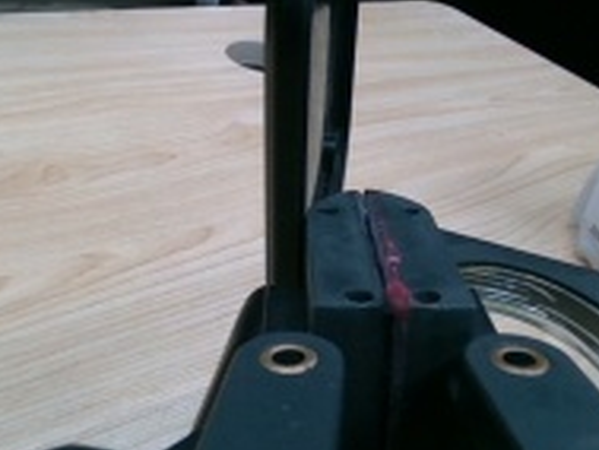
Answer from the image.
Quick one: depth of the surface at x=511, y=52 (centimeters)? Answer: 55.5 cm
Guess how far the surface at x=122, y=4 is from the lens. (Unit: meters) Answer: 1.645 m
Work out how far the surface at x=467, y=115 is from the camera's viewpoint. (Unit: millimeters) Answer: 439 mm
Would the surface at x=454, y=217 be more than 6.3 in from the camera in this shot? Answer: yes
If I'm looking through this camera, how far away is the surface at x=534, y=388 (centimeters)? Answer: 6.7 cm
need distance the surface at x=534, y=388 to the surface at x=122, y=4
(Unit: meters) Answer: 1.731 m
